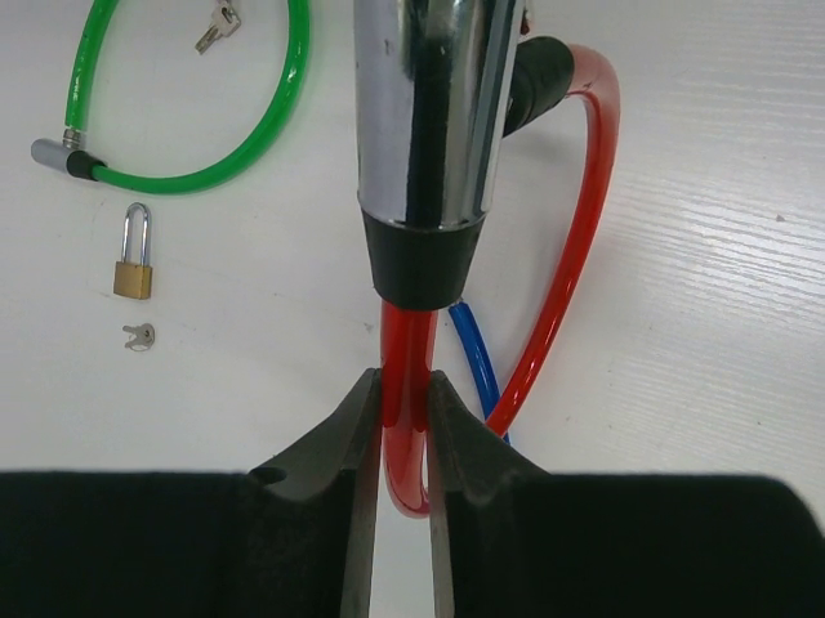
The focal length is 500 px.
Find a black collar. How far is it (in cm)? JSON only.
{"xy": [419, 264], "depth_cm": 9.3}
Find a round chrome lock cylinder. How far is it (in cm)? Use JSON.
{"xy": [432, 116], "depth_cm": 7.6}
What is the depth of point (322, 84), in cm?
31.8
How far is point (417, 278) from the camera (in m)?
0.096
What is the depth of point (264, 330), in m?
0.356
